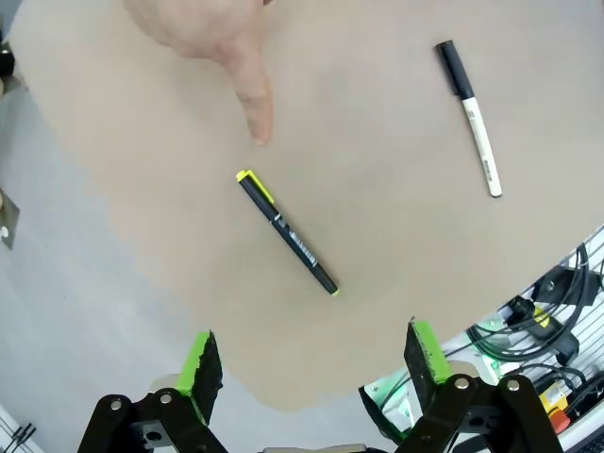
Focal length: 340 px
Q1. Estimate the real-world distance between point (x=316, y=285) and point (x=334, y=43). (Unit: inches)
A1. Best guess: 8.2 inches.

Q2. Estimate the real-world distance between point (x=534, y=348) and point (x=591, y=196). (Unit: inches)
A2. Best guess: 11.8 inches.

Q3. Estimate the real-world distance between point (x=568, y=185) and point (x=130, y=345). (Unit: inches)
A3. Best guess: 67.2 inches.

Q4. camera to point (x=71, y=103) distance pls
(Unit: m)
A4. The camera is 0.275 metres from point (x=71, y=103).

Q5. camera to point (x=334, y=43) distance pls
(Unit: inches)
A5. Around 9.7 inches.

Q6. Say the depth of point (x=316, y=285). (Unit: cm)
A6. Its depth is about 30.6 centimetres.

